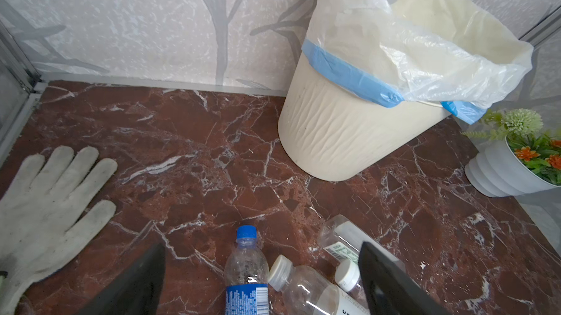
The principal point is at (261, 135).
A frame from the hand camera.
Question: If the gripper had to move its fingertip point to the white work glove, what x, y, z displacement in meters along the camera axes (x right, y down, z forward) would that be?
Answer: (-0.302, 0.074, 0.181)

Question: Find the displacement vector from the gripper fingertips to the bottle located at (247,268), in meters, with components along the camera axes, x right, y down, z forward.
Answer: (-0.018, 0.112, 0.182)

